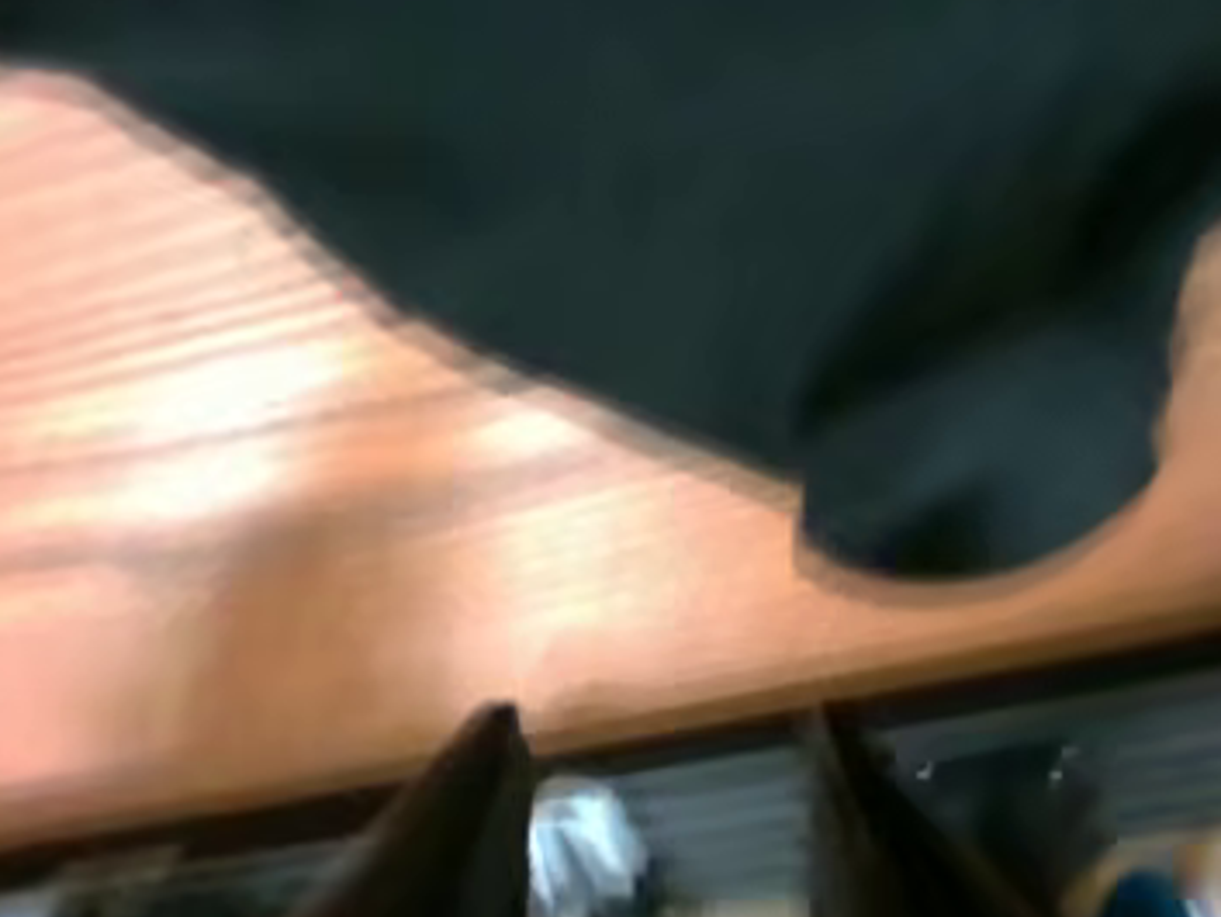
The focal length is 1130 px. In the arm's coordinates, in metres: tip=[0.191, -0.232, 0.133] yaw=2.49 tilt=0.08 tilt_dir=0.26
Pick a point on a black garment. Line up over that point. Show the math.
Black garment: at (769, 53)
Where the gripper would land: (709, 169)
Error right in the picture ≈ 0.010 m
Error up in the picture ≈ 0.023 m
Picture right, in the arm's axes = (cos(yaw), sin(yaw)) = (cos(2.49), sin(2.49)) = (-0.795, 0.606)
Picture up, in the arm's axes = (-sin(yaw), cos(yaw)) = (-0.606, -0.795)
Move = error right · picture right + error up · picture up = 0.010 · (-0.795, 0.606) + 0.023 · (-0.606, -0.795) = (-0.022, -0.012) m
Target = tip + move = (0.191, -0.232) + (-0.022, -0.012) = (0.169, -0.244) m
Length of the move = √((-0.022)² + (-0.012)²) = 0.025 m
Already lined up (within 0.02 m)? 0.025 ≥ 0.02, so no
